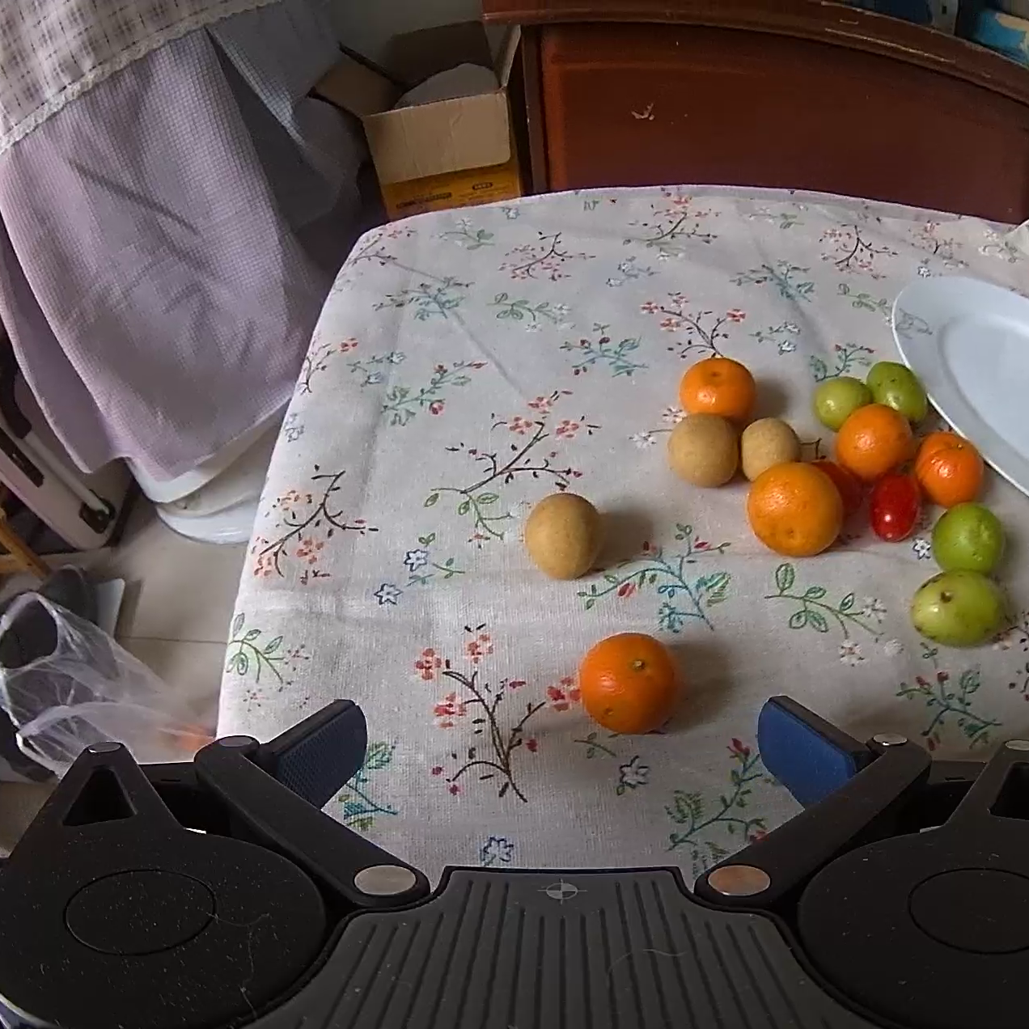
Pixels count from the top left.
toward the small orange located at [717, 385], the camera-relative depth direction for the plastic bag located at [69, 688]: closer
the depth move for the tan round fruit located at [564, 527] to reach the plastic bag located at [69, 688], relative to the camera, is farther
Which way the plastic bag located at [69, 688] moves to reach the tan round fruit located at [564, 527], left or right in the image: right.
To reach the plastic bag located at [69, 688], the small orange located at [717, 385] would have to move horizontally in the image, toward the left.
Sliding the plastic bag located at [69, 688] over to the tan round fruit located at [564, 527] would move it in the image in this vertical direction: up.
